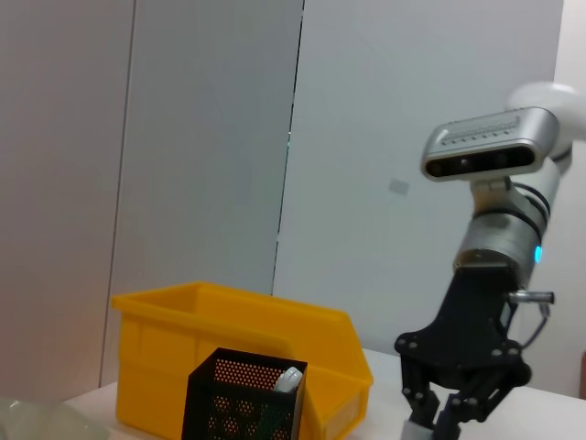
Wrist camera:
[request] Pixel x=237, y=137 is how far from the camera?
[reply] It's 0.816 m away.
[request] Compared to pixel x=304, y=320, how much farther from the lens is pixel x=447, y=91?
[reply] About 0.303 m further away.
[request] How far does pixel x=85, y=169 lie from the point of view of this shot?
[reply] I'd estimate 0.556 m.
[request] If you measured straight from pixel x=71, y=311 to pixel x=85, y=169 with a ruler, what would you get?
[reply] 0.143 m or so.
[request] Compared with pixel x=177, y=321, is pixel x=110, y=30 farther from the camera? Reply YES or NO.
[reply] YES.
[request] How far is pixel x=237, y=137 located from pixel x=177, y=321?
[reply] ~0.394 m
